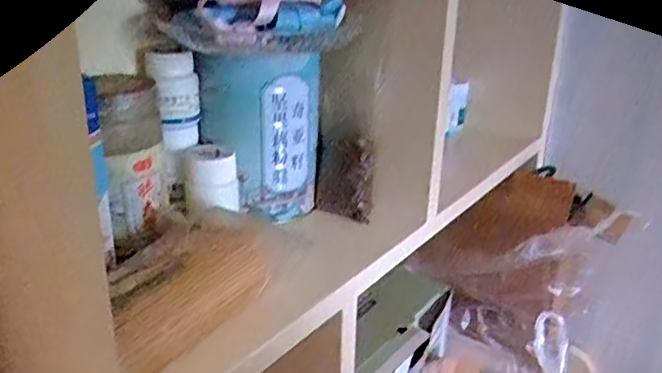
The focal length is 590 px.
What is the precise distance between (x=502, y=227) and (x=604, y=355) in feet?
0.83

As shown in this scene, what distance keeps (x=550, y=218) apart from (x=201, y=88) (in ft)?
1.28

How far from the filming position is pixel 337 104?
0.48 metres

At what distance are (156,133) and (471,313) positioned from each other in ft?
1.41

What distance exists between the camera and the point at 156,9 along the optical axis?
442mm

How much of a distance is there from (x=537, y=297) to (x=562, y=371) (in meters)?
0.10

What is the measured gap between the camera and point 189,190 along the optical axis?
1.427ft

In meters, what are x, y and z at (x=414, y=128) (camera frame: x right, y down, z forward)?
(0.065, -0.045, 0.464)

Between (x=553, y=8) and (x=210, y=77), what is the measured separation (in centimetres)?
38.8

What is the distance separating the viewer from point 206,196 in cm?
42.5

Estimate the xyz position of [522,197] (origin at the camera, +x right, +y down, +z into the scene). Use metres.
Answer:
(0.203, 0.011, 0.629)

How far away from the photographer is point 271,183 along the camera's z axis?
46.6 centimetres

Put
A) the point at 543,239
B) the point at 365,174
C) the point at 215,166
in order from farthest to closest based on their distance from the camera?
1. the point at 543,239
2. the point at 365,174
3. the point at 215,166

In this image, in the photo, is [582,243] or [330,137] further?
[582,243]

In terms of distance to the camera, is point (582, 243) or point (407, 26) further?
point (582, 243)

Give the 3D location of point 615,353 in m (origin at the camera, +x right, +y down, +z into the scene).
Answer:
(0.355, 0.208, 0.740)

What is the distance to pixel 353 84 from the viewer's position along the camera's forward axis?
47.1 cm

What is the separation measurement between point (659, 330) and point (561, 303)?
0.14 m

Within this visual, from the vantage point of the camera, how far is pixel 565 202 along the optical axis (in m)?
0.61

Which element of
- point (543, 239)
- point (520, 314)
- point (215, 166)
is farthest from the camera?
point (520, 314)

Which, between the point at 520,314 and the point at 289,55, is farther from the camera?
the point at 520,314

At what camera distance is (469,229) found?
25.26 inches

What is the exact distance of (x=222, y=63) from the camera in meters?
0.43
